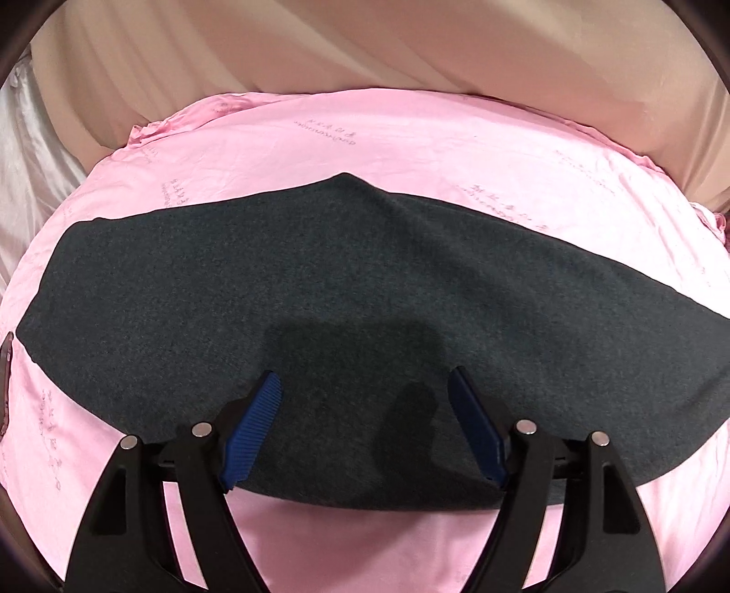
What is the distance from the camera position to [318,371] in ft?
0.437

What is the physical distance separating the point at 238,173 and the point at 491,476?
0.322m

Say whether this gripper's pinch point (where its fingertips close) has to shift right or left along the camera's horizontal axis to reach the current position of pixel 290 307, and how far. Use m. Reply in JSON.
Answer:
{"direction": "left", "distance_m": 0.039}

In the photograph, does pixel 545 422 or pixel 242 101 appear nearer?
pixel 545 422

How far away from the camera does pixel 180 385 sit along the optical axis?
4.93 inches

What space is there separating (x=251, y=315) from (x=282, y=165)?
0.188 meters

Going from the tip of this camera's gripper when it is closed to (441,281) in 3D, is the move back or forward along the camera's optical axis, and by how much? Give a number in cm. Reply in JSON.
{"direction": "forward", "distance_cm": 3.1}

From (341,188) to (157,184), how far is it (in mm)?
276

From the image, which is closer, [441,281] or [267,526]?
[267,526]

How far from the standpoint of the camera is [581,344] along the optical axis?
0.131 m

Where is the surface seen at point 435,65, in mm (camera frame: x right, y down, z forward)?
(106, -324, 285)

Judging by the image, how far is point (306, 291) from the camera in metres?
0.160

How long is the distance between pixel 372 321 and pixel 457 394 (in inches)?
2.48

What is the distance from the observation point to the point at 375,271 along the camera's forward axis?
0.548 ft

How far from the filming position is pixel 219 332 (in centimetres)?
14.5

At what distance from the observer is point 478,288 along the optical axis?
0.157m

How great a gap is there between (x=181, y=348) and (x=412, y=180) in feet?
0.738

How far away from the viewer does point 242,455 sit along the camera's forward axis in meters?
0.070

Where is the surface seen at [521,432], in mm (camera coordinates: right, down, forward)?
(47, 40, 65)

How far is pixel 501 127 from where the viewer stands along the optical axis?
308 millimetres

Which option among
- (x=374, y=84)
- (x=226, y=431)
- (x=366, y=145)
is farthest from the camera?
(x=374, y=84)

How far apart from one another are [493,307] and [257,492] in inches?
6.21

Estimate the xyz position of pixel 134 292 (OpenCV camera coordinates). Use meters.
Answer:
(-0.168, -0.002, 0.158)

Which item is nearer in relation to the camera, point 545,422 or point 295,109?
point 545,422

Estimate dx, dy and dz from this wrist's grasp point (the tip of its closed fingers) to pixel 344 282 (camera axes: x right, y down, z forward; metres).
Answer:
(-0.009, -0.042, 0.032)

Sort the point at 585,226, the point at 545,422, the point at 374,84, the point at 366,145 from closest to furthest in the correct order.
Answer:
the point at 545,422
the point at 585,226
the point at 366,145
the point at 374,84

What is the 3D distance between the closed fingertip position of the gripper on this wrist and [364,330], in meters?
0.022
